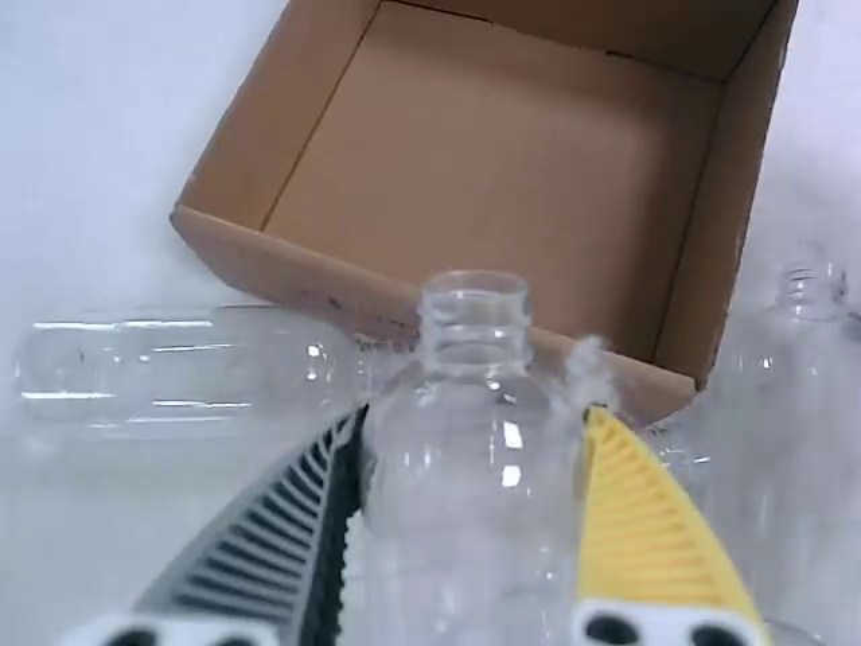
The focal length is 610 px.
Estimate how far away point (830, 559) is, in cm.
18.0
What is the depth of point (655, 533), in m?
0.09
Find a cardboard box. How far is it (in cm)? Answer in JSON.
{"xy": [538, 176], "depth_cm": 22.9}
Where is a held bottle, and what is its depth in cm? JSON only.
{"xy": [794, 405], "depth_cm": 19.4}
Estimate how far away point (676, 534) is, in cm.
9.3
